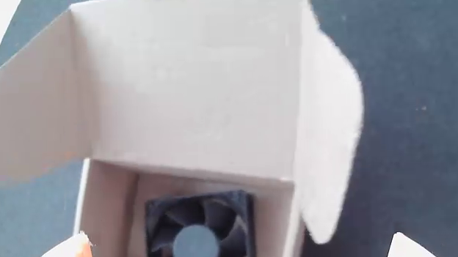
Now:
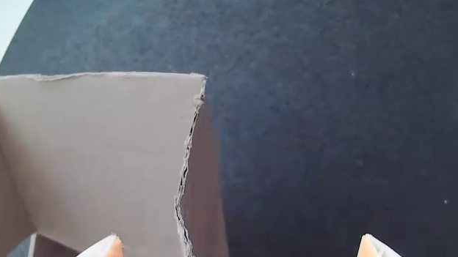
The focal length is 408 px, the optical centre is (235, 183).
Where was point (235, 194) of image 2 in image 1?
hidden
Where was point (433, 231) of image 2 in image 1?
[416, 135]
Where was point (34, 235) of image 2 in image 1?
[88, 159]
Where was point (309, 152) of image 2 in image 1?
hidden
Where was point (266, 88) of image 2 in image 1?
hidden
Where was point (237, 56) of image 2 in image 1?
hidden
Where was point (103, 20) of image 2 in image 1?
out of view
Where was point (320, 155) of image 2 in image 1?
hidden
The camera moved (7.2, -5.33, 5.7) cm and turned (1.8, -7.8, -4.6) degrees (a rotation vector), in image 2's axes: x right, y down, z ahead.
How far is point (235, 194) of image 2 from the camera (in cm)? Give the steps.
Match in image 1: hidden, so can't triangulate
Estimated depth ≈ 31.3 cm
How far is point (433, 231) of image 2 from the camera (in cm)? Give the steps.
Match in image 1: (416, 135)
Lens distortion: too large to triangulate
Estimated depth ≈ 25.3 cm
